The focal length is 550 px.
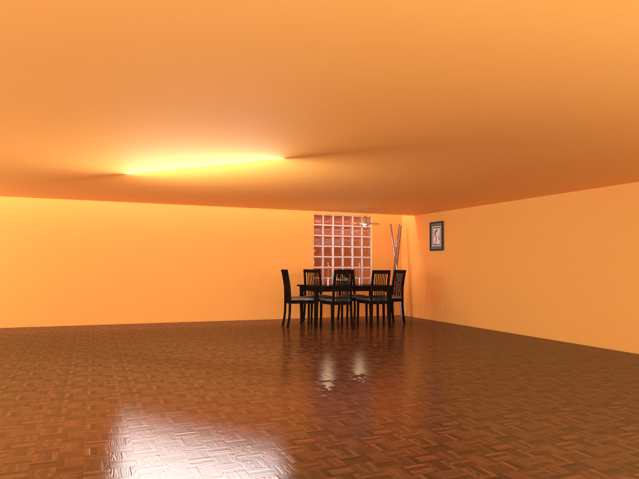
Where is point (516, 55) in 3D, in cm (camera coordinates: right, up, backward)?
(80, 75, -226)

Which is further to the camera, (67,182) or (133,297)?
(133,297)

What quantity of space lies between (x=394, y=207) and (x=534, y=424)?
5.33 metres

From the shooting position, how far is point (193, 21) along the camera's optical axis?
6.43 feet

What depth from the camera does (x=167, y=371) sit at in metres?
4.45

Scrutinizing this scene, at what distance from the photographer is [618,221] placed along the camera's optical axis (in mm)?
5743

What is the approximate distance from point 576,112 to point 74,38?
2.55 m

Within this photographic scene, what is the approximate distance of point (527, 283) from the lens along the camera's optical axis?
6917 mm

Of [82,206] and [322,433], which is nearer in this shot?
[322,433]

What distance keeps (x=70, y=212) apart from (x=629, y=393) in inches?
276

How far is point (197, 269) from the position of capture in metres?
8.39

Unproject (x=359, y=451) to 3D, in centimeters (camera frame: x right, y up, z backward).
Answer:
(18, -98, -256)

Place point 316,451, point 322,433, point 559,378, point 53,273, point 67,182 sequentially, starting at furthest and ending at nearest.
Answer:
point 53,273, point 67,182, point 559,378, point 322,433, point 316,451

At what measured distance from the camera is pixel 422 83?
261 centimetres

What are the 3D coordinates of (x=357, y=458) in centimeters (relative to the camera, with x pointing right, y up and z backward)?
(17, -97, -246)

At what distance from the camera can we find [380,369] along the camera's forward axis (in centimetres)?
459

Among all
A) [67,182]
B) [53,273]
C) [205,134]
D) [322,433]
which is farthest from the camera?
[53,273]

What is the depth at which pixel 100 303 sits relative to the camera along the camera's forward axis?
7.85 meters

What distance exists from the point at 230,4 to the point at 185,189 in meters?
4.66

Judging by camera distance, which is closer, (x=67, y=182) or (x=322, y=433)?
(x=322, y=433)

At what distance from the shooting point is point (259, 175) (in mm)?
5282

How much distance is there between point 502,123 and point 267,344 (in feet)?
11.9

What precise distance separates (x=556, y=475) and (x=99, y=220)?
23.2 feet
